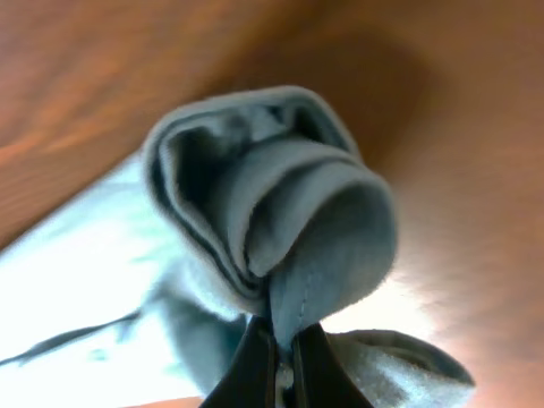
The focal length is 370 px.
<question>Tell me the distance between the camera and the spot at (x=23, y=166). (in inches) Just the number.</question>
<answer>8.9</answer>
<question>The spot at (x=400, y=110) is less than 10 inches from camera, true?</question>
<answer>Yes</answer>
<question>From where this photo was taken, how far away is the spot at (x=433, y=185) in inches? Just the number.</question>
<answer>6.5</answer>
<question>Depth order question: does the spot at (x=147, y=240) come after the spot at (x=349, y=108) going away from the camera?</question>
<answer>Yes</answer>
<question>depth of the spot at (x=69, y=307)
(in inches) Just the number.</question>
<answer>9.7</answer>
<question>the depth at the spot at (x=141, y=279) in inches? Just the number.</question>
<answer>8.7</answer>
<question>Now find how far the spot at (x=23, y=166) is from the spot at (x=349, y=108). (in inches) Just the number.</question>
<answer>7.8</answer>
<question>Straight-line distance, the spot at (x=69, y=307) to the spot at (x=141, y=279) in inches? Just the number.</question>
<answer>2.6</answer>
